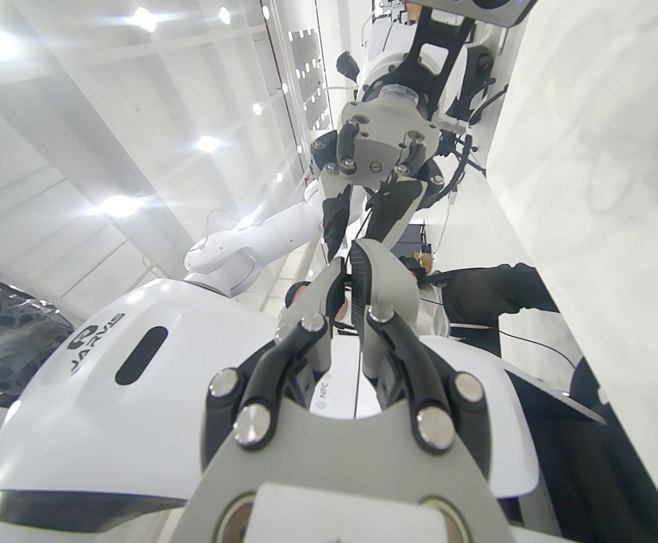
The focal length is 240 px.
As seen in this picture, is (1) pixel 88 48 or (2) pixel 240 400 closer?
(2) pixel 240 400

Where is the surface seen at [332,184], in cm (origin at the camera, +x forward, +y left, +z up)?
(14.6, -0.3, 5.4)

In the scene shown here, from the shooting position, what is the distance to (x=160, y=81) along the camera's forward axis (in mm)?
3590

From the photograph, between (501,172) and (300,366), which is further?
(501,172)

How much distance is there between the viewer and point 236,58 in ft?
14.087

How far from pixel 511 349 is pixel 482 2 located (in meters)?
1.658

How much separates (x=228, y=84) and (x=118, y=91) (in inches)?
68.48

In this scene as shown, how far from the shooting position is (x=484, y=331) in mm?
958

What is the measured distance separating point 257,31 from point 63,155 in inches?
156.82

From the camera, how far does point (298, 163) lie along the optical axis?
6.063m

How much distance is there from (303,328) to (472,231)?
2.841 metres

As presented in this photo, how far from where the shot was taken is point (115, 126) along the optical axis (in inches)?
132.31

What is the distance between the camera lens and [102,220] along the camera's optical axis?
349.9 centimetres

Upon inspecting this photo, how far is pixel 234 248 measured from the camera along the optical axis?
19.90 inches

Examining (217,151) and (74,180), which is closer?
(74,180)

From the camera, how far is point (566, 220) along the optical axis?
0.229m

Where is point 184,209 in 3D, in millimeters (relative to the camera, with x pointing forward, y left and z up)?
(4268, 2472, 1097)
